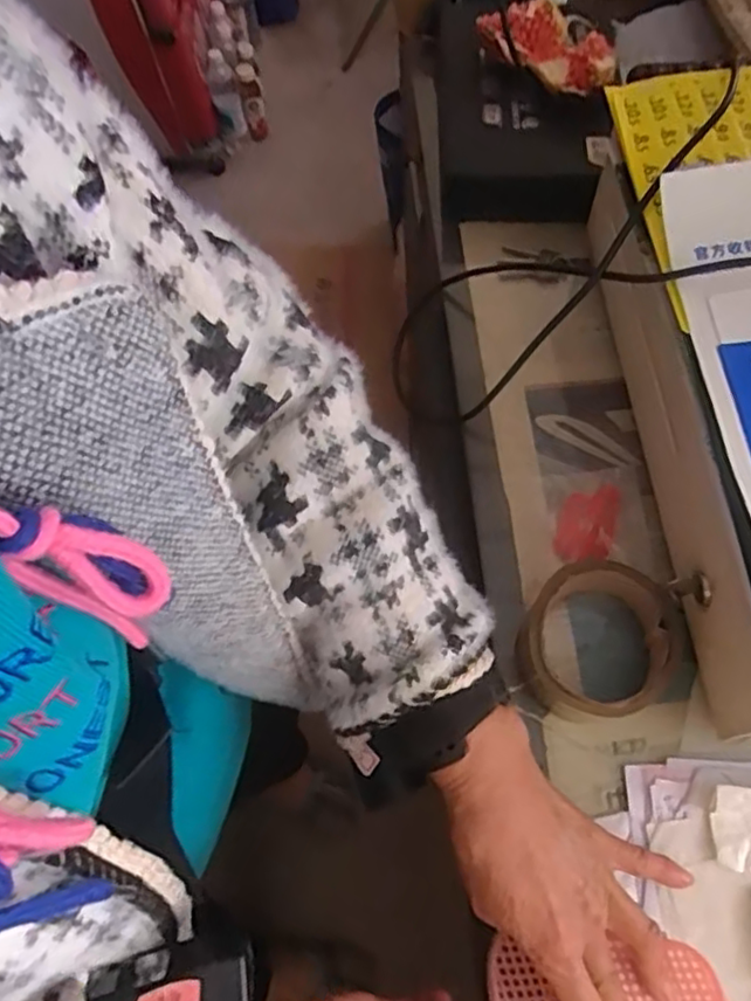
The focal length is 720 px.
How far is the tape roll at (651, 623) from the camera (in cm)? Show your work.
Endpoints: (516, 641), (683, 641)
Physical size: about 10.2 cm
Size in pixels = 683 - 516 = 167 px
Depth = focal length * physical size / size in pixels = 720 * 10.2 / 167 = 44.0 cm
